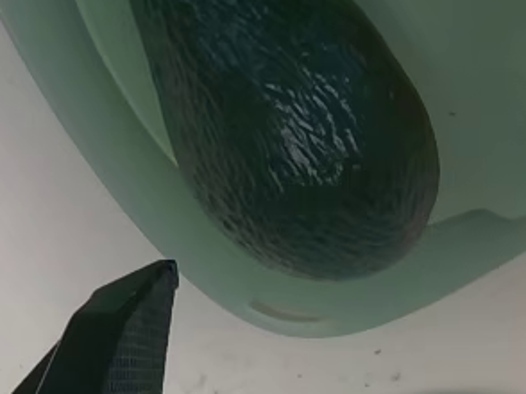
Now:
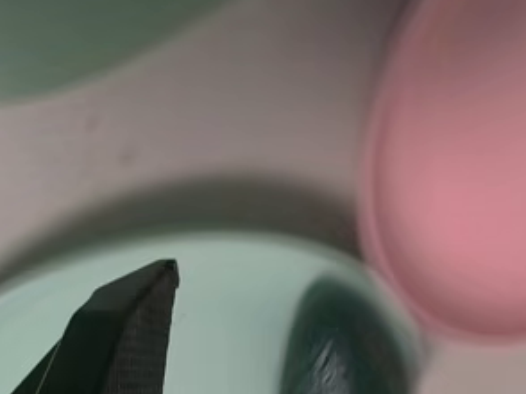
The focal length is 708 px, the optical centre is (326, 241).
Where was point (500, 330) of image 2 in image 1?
out of view
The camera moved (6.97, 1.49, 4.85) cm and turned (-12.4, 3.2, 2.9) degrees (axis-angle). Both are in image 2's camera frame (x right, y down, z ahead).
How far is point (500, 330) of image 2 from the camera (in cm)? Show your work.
In image 1: out of view, so can't triangulate
Depth ≈ 28.7 cm
